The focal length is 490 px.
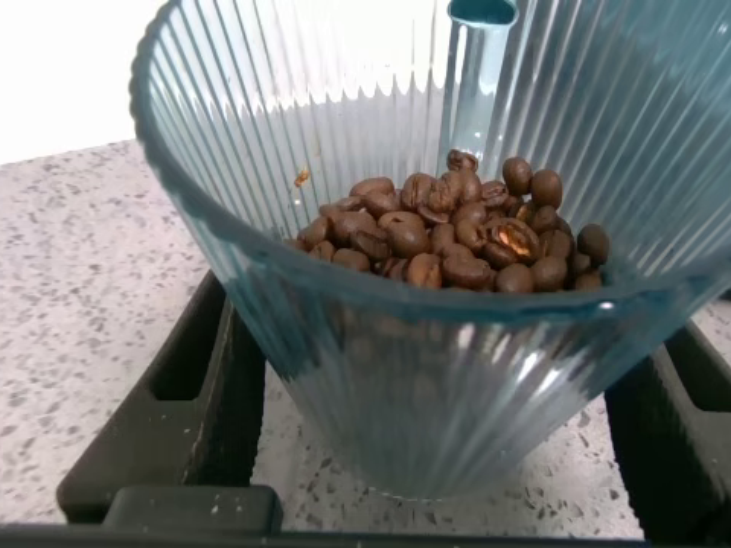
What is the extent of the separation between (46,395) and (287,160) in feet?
0.390

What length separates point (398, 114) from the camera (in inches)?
5.46

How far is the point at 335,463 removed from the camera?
0.487 feet

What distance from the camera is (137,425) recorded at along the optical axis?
2.91 inches

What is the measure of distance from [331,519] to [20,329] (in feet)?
0.434

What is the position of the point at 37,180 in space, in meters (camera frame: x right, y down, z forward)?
(-0.149, -0.042, 0.227)

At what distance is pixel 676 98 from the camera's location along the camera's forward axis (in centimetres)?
9.2

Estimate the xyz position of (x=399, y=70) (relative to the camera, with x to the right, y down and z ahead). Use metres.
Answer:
(0.009, -0.054, 0.131)

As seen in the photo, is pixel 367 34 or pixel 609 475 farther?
pixel 609 475

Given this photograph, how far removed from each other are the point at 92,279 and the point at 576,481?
0.186 m

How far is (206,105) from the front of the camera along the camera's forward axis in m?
0.091

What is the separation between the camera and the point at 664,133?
0.315 feet

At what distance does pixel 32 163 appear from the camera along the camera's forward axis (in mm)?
233

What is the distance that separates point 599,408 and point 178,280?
158mm

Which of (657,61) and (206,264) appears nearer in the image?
(657,61)

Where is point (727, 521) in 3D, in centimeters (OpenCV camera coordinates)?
(4.9, 3.3, 6.4)

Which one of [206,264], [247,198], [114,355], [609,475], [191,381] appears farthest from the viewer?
[206,264]

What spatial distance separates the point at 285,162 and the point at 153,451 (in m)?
0.074

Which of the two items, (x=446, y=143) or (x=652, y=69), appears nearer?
(x=652, y=69)

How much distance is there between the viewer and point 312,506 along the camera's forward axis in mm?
141

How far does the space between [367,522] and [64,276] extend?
0.148 metres

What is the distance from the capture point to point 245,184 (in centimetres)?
10.8

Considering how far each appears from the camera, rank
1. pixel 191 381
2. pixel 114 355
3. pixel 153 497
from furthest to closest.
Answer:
pixel 114 355 → pixel 191 381 → pixel 153 497
